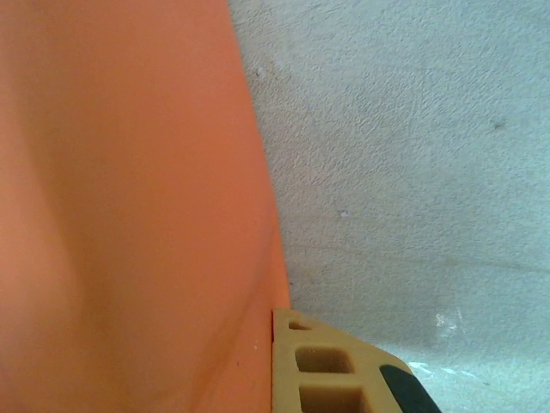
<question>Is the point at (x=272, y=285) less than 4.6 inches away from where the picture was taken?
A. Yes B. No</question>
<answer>A</answer>
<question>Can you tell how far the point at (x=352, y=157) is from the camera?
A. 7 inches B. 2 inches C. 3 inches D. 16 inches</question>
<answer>C</answer>
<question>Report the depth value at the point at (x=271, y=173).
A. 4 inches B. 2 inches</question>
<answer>A</answer>
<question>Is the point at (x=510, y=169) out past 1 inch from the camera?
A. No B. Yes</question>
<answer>B</answer>
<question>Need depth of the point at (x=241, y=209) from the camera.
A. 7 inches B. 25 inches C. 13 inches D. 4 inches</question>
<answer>D</answer>
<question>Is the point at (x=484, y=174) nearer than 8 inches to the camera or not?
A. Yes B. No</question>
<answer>A</answer>
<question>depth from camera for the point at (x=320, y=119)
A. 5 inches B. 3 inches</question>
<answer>B</answer>
